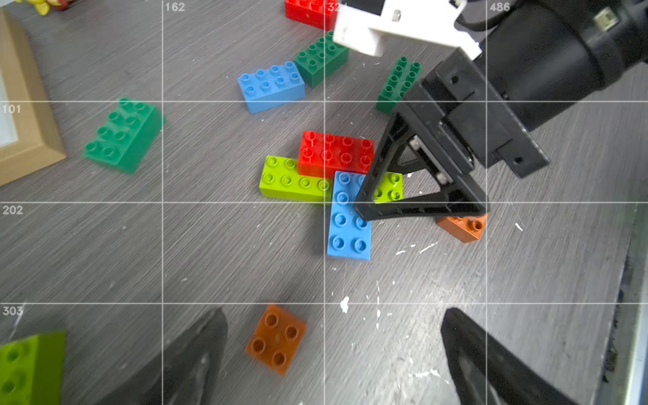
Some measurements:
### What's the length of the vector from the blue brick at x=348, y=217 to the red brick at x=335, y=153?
5.3 centimetres

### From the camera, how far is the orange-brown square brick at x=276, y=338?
15.6 centimetres

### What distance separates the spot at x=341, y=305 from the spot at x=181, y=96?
26.0 centimetres

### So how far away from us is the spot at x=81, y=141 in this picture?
21.7 centimetres

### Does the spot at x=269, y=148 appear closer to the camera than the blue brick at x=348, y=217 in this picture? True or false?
false

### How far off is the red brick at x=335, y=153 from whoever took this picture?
19.1 centimetres

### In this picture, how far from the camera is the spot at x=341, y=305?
18.5 centimetres

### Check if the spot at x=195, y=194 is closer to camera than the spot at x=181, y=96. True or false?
true

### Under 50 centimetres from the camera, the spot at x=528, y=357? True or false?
true

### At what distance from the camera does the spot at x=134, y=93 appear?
24.2 centimetres

